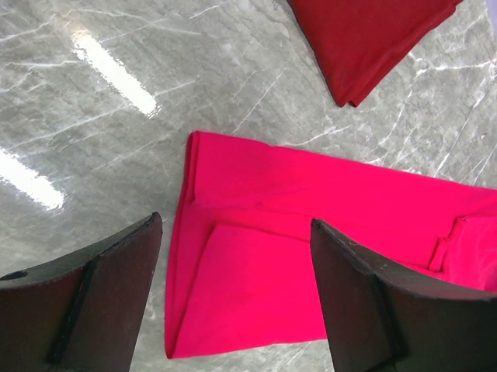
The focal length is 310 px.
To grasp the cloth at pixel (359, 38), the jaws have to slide right.
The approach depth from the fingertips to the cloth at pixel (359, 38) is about 24.7 cm.
